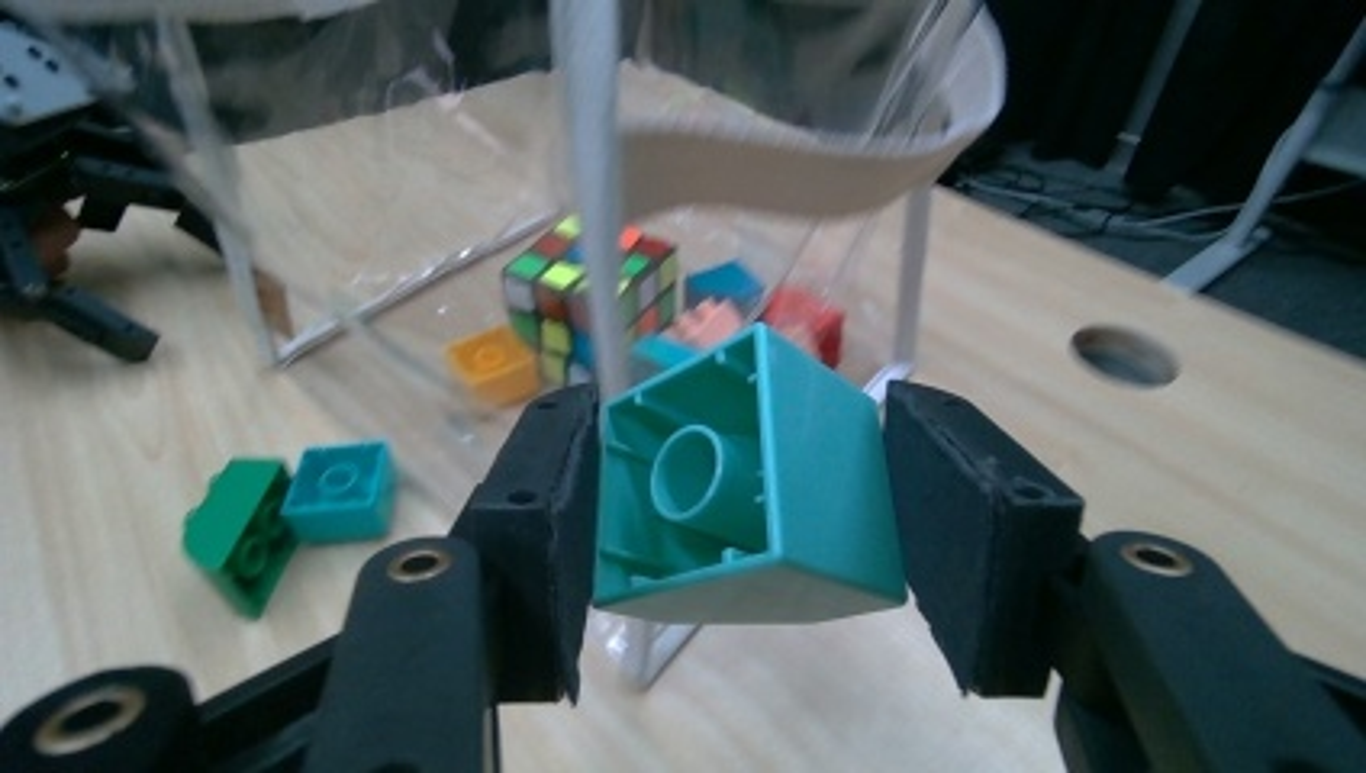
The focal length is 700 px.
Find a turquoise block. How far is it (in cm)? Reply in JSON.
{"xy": [339, 504], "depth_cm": 24.9}
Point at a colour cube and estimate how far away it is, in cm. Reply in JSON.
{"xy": [542, 275], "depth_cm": 29.6}
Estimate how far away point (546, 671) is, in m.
0.07
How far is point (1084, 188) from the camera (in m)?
1.88
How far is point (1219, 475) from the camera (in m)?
0.29
